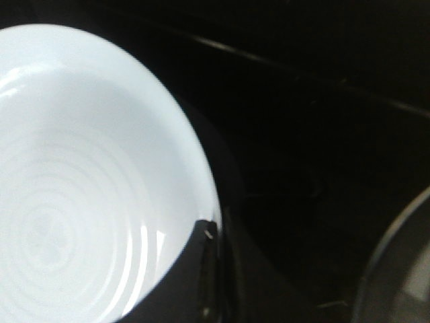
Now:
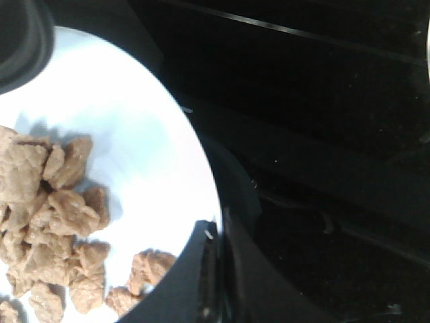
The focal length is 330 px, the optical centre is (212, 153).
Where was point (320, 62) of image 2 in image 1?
hidden
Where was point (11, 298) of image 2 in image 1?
out of view
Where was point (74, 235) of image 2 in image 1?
out of view
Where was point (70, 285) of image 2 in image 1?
out of view
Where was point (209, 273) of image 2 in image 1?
on the gripper
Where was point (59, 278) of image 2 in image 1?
out of view
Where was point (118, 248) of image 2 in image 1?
out of view
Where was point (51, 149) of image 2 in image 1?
out of view
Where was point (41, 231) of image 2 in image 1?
out of view
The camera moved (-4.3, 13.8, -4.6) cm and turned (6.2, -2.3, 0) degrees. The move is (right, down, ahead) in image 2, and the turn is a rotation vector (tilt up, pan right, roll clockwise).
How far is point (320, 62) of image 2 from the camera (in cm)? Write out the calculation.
Match in image 1: hidden, so can't triangulate
Depth ≈ 18.8 cm
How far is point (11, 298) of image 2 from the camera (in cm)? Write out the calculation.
Match in image 1: out of view, so can't triangulate
Depth ≈ 15.8 cm
